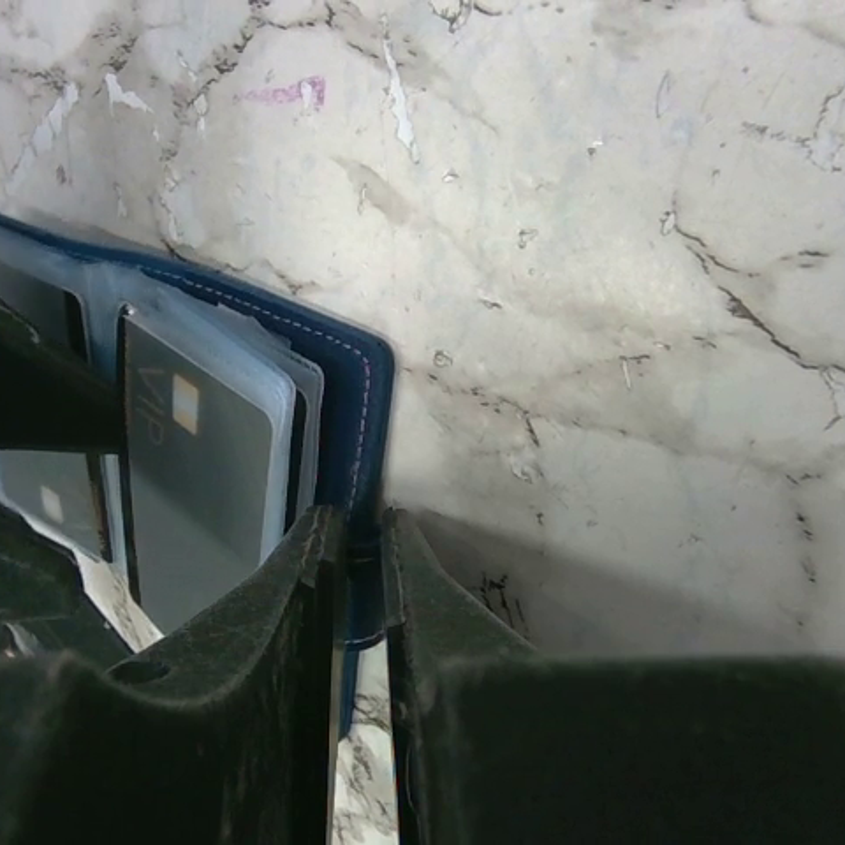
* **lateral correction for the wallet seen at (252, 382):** left: 21 millimeters
